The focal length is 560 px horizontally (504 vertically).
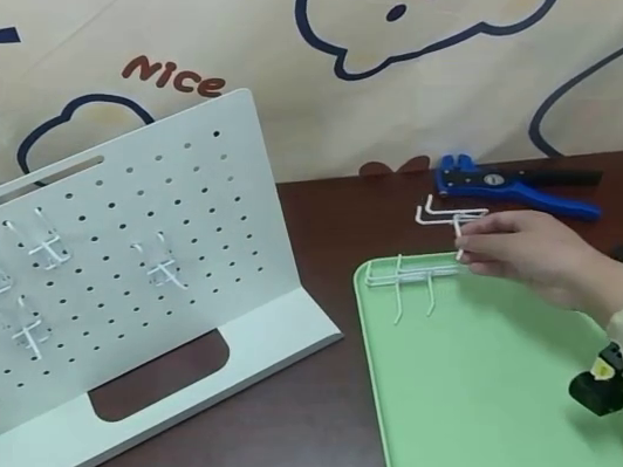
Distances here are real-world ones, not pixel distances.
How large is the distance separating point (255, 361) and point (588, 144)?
497 millimetres

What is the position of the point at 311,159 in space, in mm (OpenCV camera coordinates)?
(-2, -104, 710)

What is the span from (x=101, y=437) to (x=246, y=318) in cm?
18.7

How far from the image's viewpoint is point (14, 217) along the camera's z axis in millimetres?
387

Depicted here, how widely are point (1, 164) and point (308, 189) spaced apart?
1.296ft

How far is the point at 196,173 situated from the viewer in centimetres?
45.8

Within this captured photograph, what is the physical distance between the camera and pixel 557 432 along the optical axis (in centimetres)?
49.4

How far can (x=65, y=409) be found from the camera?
52.6cm

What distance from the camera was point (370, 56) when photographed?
1.990 feet

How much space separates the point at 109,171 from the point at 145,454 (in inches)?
11.26

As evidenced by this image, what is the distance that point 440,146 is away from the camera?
0.728 metres

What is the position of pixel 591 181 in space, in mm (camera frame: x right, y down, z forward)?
(311, -68, 701)

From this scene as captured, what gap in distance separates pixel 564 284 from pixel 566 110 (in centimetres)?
31.5

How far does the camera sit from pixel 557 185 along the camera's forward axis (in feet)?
2.274

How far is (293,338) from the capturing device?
1.854 ft

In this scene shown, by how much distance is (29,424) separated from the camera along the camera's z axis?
0.511m

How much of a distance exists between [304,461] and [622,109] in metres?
0.548

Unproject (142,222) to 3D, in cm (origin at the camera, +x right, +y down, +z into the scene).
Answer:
(-14.2, -1.0, 45.6)
